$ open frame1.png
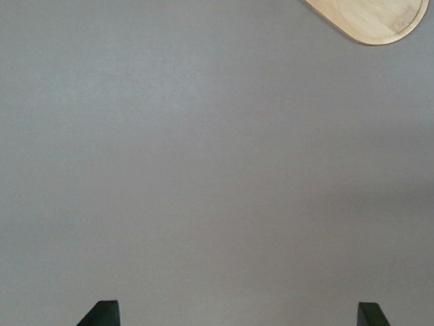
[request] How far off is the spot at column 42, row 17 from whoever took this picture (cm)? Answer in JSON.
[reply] {"estimate_cm": 61.9}
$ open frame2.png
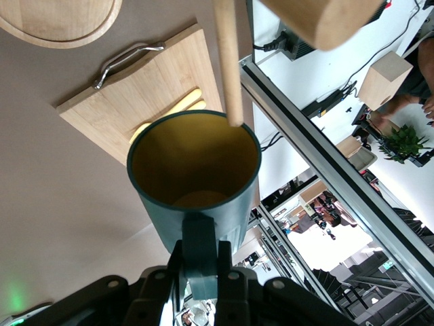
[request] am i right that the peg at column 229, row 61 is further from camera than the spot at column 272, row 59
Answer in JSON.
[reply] {"estimate": false}
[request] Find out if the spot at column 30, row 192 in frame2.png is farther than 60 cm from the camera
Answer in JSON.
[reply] {"estimate": false}
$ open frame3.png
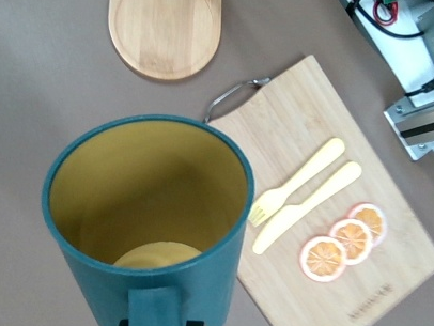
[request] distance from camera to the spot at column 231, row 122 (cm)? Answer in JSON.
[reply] {"estimate_cm": 51.6}
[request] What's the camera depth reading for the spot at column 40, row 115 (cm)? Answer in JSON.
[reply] {"estimate_cm": 47.9}
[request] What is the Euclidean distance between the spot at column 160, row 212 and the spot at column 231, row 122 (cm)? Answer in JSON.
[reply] {"estimate_cm": 31.3}
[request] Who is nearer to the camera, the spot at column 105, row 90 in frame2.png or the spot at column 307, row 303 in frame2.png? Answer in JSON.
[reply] {"estimate": "spot at column 307, row 303 in frame2.png"}
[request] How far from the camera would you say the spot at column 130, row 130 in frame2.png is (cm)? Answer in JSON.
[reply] {"estimate_cm": 46.3}
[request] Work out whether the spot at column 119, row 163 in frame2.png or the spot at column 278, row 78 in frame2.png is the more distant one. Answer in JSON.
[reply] {"estimate": "spot at column 278, row 78 in frame2.png"}
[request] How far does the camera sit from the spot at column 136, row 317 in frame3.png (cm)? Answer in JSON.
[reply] {"estimate_cm": 12.9}
